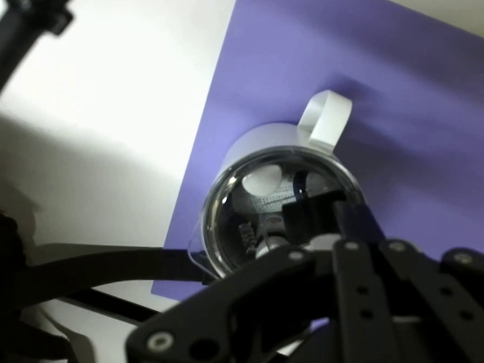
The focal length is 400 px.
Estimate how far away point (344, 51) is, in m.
0.275
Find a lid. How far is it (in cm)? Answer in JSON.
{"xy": [283, 174], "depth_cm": 20.8}
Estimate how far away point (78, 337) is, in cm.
33.3
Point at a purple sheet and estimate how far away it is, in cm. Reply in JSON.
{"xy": [483, 147], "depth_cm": 29.6}
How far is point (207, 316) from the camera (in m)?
0.094
